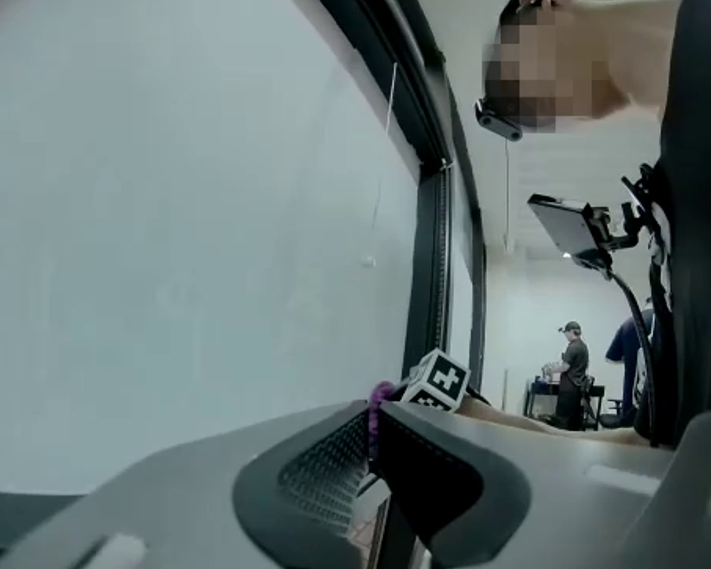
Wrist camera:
**Question:** how far away is point (346, 445) from the camera in this shot
[mm] A rough figure will do. Return JSON.
**Answer:** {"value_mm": 85}

**Question:** How long would a straight line from point (198, 224) to point (234, 334) be? [mm] A rough figure will do. Return JSON.
**Answer:** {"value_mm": 108}

**Question:** Find the depth of point (198, 224). [mm] A rough figure will do. Return JSON.
**Answer:** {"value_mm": 189}

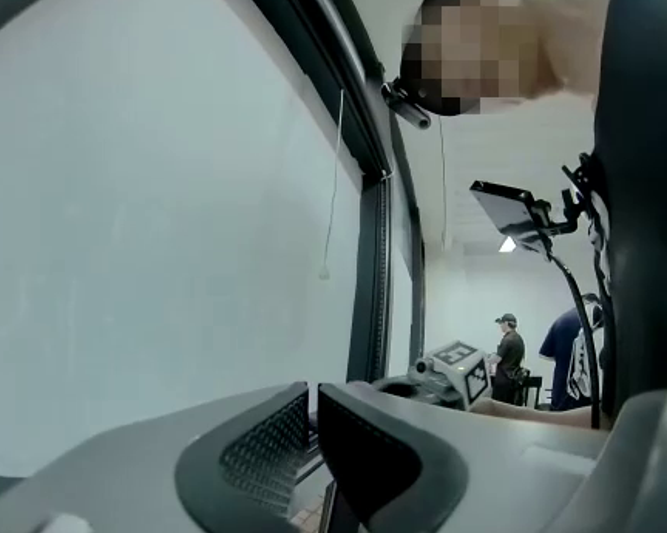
**Question:** how far away is point (284, 67) from the camera in this shot
[mm] A rough figure will do. Return JSON.
**Answer:** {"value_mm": 392}

**Question:** How long would a straight line from point (301, 81) to point (402, 122) be? [mm] A rough figure will do. Return JSON.
**Answer:** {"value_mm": 1545}

**Question:** Find the depth of point (301, 81). [mm] A rough figure will do. Return JSON.
**Answer:** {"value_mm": 453}

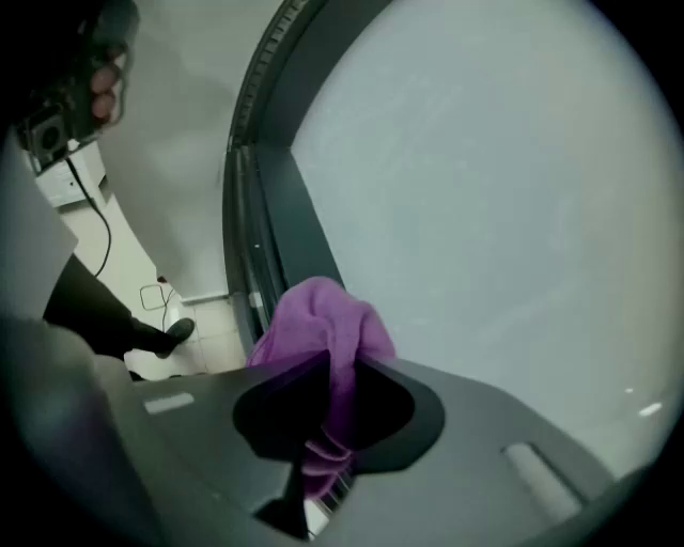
**Question:** how far away is point (424, 145) from the camera in this shot
[mm] A rough figure will do. Return JSON.
**Answer:** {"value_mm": 114}

**Question:** How long would a straight line from point (459, 202) to point (447, 298) be? [mm] A rough figure will do. Return JSON.
**Answer:** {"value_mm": 78}

**Question:** Find the depth of point (452, 333). [mm] A rough figure will do. Return JSON.
**Answer:** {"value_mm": 116}

